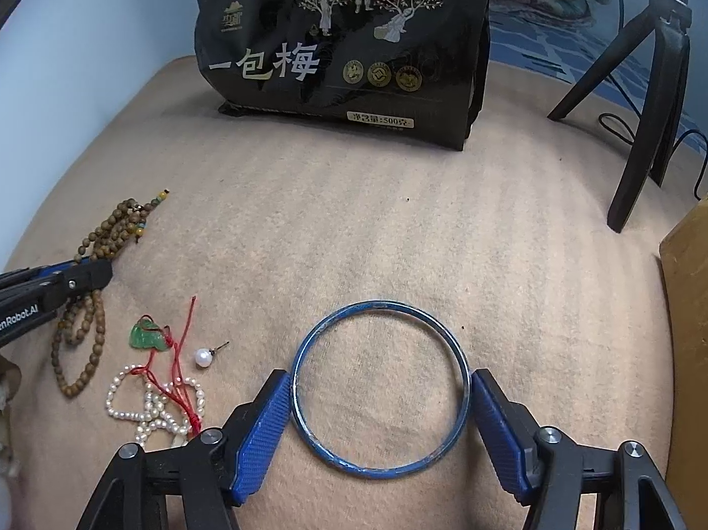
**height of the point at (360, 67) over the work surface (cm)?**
The point at (360, 67) is 4.8 cm above the work surface.

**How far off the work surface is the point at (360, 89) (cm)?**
The point at (360, 89) is 3.3 cm above the work surface.

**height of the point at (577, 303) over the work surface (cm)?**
Measured up from the work surface, the point at (577, 303) is at 0.0 cm.

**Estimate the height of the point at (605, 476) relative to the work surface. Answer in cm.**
The point at (605, 476) is 4.6 cm above the work surface.

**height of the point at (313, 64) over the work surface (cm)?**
Measured up from the work surface, the point at (313, 64) is at 4.8 cm.

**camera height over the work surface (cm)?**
The lens's height over the work surface is 12.2 cm.

